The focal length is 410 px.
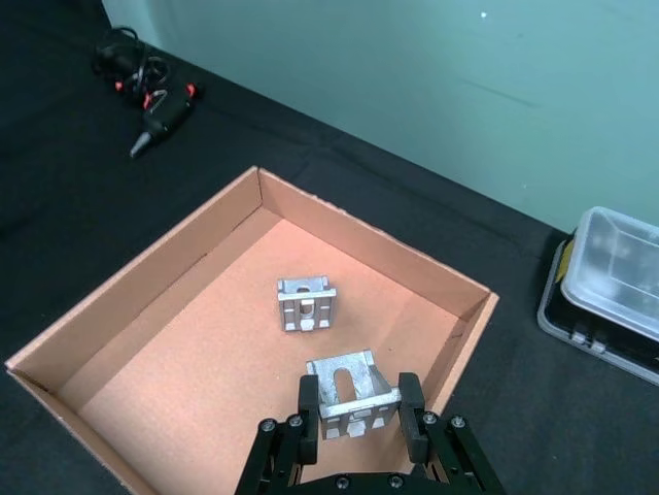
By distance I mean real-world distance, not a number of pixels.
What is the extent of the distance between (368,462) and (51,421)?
183mm

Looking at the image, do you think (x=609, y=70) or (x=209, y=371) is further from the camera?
(x=609, y=70)

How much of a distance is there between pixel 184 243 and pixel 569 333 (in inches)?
10.63

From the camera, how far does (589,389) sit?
0.26 m

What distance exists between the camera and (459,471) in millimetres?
117

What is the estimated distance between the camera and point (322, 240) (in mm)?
324

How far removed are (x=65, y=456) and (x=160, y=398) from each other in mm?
54

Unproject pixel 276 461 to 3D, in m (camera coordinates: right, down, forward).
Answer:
(-0.015, 0.063, 0.120)

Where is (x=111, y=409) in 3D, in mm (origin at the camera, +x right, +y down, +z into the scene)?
(-127, 95, 236)

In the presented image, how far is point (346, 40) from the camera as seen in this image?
66.1cm

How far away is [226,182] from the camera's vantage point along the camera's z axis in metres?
0.36

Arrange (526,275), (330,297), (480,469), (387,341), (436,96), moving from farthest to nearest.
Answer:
1. (436,96)
2. (526,275)
3. (387,341)
4. (330,297)
5. (480,469)

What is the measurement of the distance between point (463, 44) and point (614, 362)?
45.7 cm

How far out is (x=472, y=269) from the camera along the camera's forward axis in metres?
0.32

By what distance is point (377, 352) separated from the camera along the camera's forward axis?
267mm

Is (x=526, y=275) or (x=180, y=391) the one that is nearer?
(x=180, y=391)

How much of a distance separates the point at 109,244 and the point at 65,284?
1.65 inches

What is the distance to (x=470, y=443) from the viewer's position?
12.6cm

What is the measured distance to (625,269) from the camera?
259 mm

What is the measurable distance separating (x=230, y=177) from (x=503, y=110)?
0.43 meters

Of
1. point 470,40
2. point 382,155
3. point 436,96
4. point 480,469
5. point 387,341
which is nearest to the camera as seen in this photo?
point 480,469

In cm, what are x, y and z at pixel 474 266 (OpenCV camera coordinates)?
(11.4, 1.4, 31.8)

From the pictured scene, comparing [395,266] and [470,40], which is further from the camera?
[470,40]
